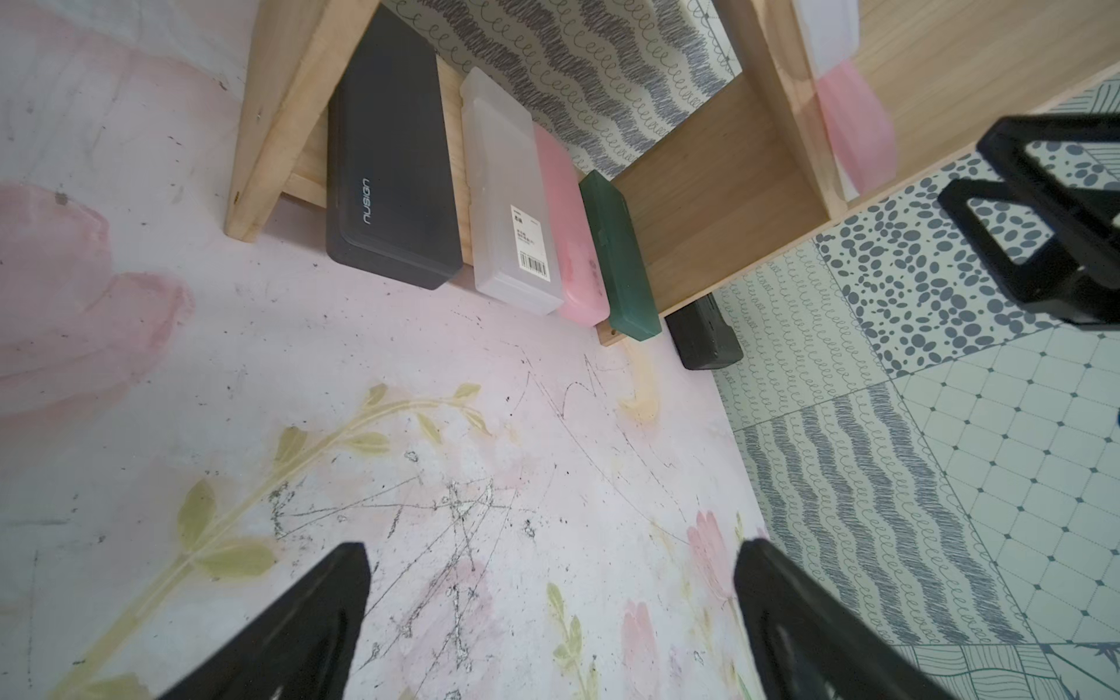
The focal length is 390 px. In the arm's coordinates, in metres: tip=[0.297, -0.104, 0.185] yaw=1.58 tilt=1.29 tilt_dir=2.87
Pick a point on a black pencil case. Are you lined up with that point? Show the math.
Black pencil case: pixel (389, 153)
Going straight down, the gripper lands at: (308, 630)
Gap right in the picture ≈ -0.067 m (measured parallel to the ground, though from here the point appears right of the landing spot)
Gap up in the picture ≈ 0.201 m
Picture right, in the arm's axes = (cos(yaw), sin(yaw)) = (cos(1.58), sin(1.58)) = (-0.009, 1.000)
Picture up, in the arm's axes = (-sin(yaw), cos(yaw)) = (-1.000, -0.009)
Move = gap right · picture right + gap up · picture up = -0.067 · (-0.009, 1.000) + 0.201 · (-1.000, -0.009) = (-0.200, -0.069) m
New position = tip + move = (0.297, -0.104) + (-0.200, -0.069) = (0.097, -0.173) m
Distance to move = √((-0.200)² + (-0.069)²) = 0.212 m
Lined up (within 0.02 m)? 0.212 ≥ 0.02, so no
